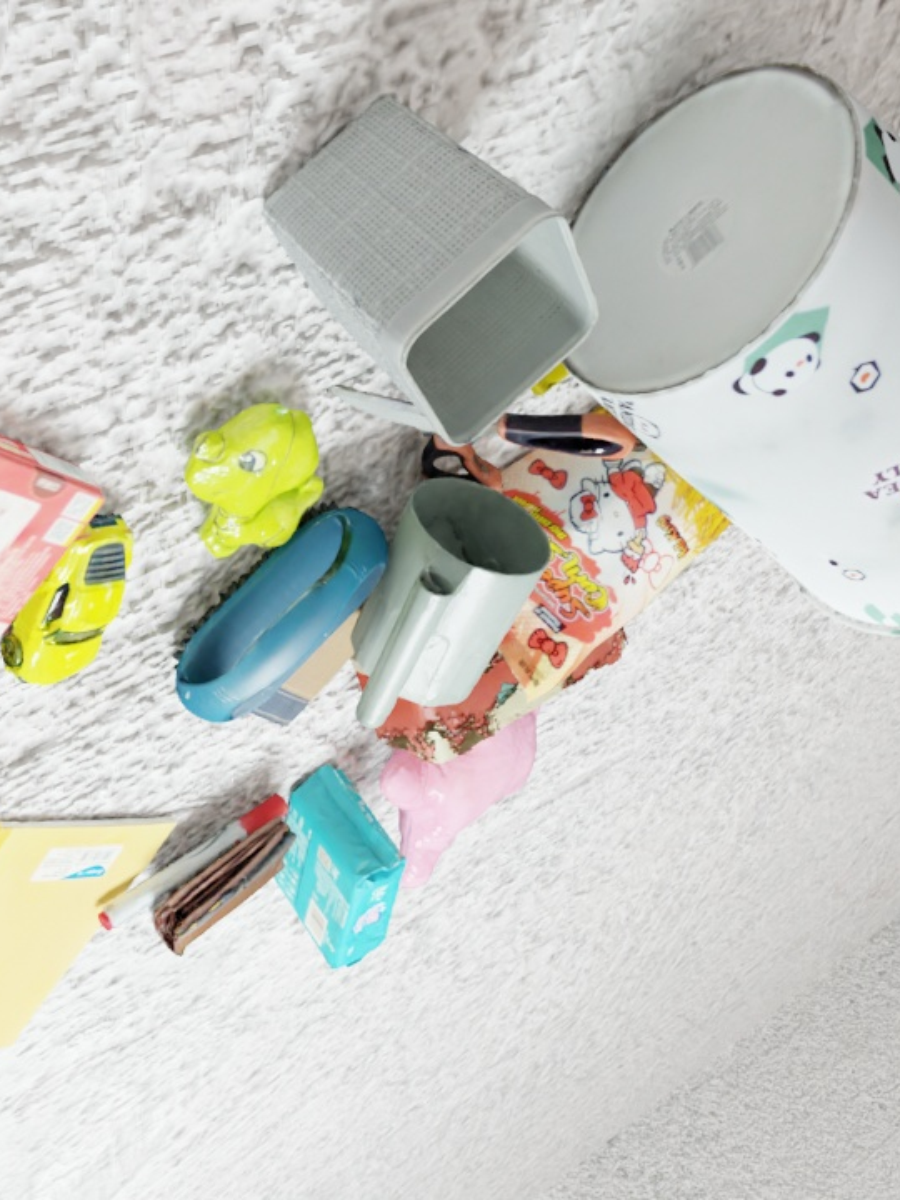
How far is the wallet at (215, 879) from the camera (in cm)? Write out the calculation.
Edge pixels: (160, 936), (290, 829)
Physical span parallel to the image plane ≈ 11.2 cm
Span in pixels = √((290 - 160)² + (936 - 829)²) = 168 px
Focal length ≈ 1530 px
Depth = focal length · physical span / span in pixels = 1530 · 11.2 / 168 = 102.0 cm
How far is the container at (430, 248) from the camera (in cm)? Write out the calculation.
Edge pixels: (309, 158), (530, 389)
Physical span parallel to the image plane ≈ 13.9 cm
Span in pixels = √((530 - 309)² + (389 - 158)²) = 320 px
Depth = focal length · physical span / span in pixels = 1530 · 13.9 / 320 = 66.5 cm
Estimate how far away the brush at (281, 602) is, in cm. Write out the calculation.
Edge pixels: (377, 522), (196, 716)
Physical span parallel to the image plane ≈ 14.2 cm
Span in pixels = √((377 - 196)² + (716 - 522)²) = 265 px
Depth = focal length · physical span / span in pixels = 1530 · 14.2 / 265 = 82.0 cm
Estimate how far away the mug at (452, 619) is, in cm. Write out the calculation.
Edge pixels: (489, 487), (368, 729)
Physical span parallel to the image plane ≈ 14.8 cm
Span in pixels = √((489 - 368)² + (729 - 487)²) = 271 px
Depth = focal length · physical span / span in pixels = 1530 · 14.8 / 271 = 83.6 cm
